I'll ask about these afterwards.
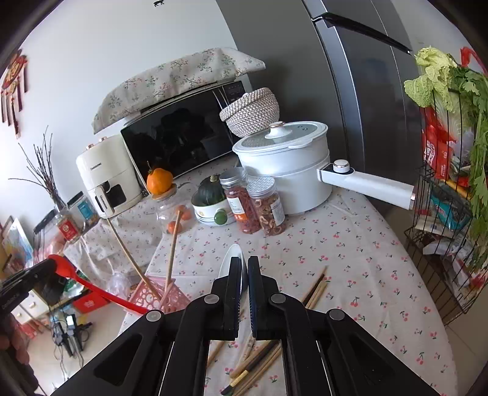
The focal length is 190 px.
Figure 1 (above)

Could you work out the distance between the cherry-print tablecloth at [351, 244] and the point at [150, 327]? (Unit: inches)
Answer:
about 13.9 inches
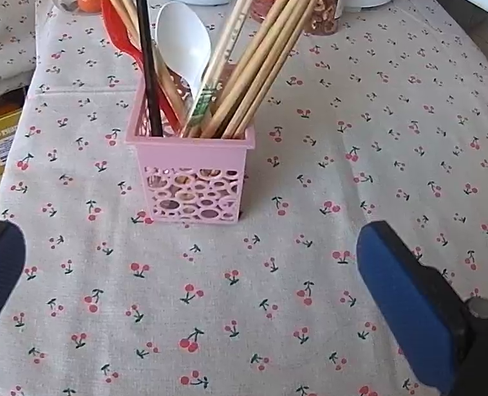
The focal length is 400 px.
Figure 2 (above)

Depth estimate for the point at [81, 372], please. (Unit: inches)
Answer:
about 9.2 inches
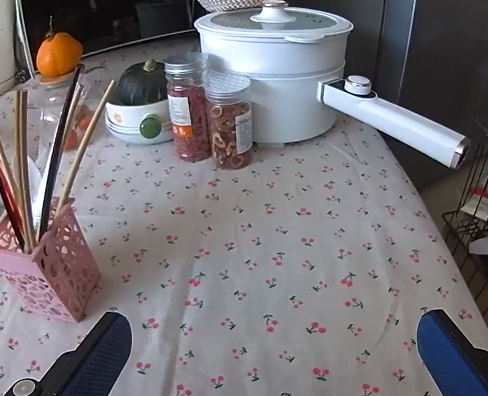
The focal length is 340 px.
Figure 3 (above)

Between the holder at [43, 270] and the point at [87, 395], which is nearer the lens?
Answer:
the point at [87, 395]
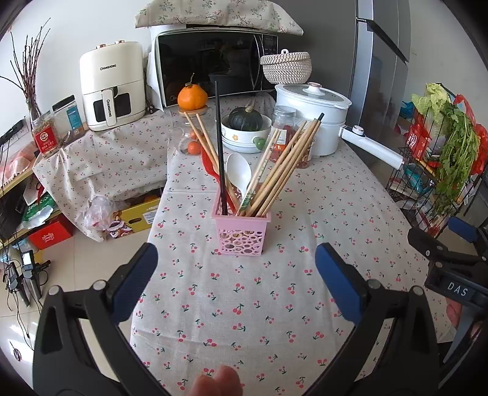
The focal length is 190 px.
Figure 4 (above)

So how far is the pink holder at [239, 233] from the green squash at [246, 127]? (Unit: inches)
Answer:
about 13.0 inches
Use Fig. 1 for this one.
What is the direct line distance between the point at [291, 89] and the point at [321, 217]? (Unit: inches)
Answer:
about 20.3 inches
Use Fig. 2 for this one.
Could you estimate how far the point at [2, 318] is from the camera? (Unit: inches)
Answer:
about 9.6 inches
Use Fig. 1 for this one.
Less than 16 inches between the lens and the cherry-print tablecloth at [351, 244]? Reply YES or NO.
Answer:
YES
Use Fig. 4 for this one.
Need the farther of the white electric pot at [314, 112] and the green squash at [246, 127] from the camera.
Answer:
the green squash
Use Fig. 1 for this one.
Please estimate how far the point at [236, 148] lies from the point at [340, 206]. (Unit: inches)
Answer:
about 11.0 inches
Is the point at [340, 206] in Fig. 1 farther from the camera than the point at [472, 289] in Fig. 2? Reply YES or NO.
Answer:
YES
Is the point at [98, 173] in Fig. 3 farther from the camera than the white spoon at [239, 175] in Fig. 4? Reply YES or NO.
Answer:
YES
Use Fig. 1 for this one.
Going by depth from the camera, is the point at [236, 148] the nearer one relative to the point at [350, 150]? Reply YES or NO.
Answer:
YES
